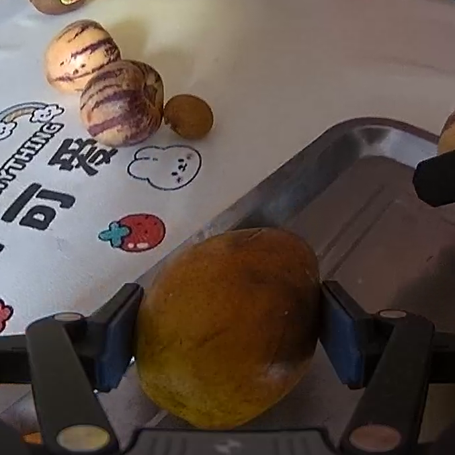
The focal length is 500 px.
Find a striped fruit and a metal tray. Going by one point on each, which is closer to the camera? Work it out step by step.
Striped fruit: at (84, 48), depth ≈ 30.8 cm
Metal tray: at (398, 251), depth ≈ 22.8 cm
Comparison: 22.8 < 30.8
Closer to the camera: metal tray
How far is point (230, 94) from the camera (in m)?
0.340
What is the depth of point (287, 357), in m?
0.118
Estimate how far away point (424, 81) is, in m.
0.357
